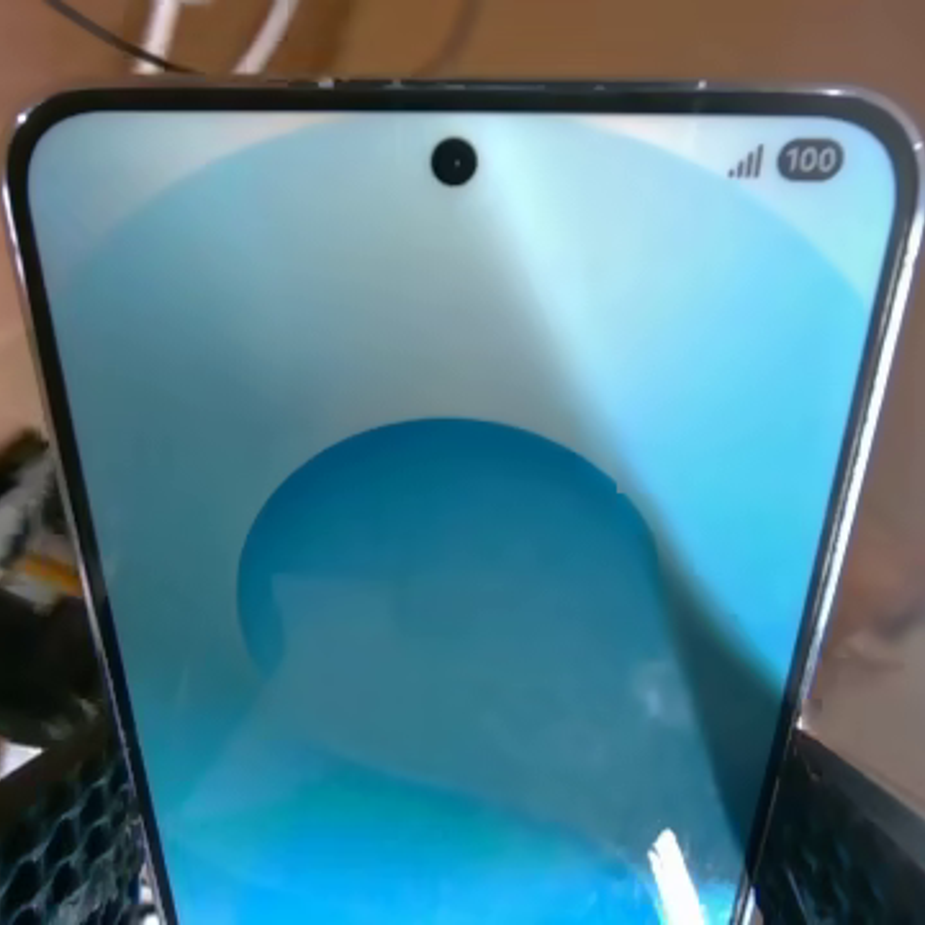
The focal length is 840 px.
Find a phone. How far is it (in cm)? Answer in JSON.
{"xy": [461, 325], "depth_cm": 6.9}
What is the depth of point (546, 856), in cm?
9.2
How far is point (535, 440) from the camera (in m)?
0.073
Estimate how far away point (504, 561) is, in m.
0.078
